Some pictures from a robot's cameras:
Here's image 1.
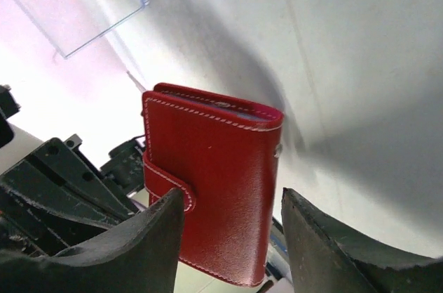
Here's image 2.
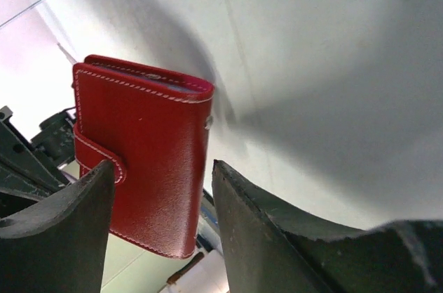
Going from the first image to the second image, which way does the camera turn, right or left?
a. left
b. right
b
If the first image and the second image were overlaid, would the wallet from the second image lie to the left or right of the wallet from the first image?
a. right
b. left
b
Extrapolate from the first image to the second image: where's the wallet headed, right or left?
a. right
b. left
b
